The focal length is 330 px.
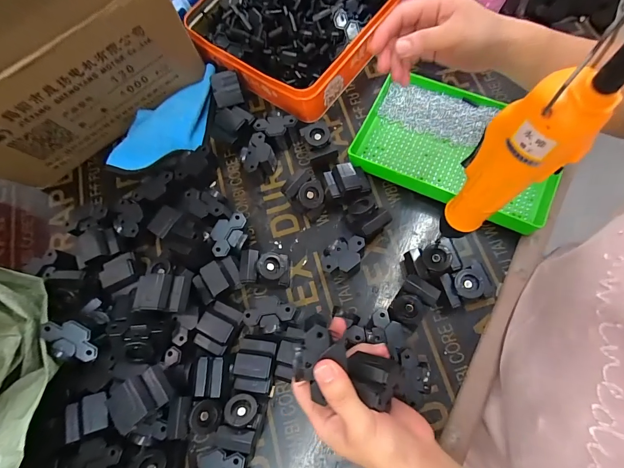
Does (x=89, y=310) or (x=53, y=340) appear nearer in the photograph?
(x=53, y=340)

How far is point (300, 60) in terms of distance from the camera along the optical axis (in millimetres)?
464

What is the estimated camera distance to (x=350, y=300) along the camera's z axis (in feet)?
1.304

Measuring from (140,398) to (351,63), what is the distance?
479 millimetres

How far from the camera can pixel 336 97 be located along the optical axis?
0.489 meters

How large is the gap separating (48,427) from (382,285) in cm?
38.6

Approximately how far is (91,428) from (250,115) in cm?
40.1

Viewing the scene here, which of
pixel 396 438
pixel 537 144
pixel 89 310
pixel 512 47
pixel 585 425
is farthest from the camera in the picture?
pixel 89 310

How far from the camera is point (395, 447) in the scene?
224 mm

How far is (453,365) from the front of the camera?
35.8cm

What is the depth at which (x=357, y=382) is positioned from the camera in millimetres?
252

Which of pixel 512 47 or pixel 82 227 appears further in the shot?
pixel 82 227

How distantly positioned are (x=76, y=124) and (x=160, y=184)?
0.122 metres

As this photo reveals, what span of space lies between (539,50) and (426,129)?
0.154 meters

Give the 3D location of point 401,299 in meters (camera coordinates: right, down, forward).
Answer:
(0.098, 0.071, 0.353)

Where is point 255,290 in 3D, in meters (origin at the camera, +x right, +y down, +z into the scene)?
(-0.068, 0.070, 0.416)

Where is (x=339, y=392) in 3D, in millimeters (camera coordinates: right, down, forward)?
(19, 108, 224)

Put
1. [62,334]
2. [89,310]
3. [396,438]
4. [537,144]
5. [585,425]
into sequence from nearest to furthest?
1. [537,144]
2. [585,425]
3. [396,438]
4. [62,334]
5. [89,310]

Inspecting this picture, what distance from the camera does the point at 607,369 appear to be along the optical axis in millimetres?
192

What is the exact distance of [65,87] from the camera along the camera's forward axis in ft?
1.266

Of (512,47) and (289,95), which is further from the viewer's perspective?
(289,95)

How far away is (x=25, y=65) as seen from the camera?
0.344 m

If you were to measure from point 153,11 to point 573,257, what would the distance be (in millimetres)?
479
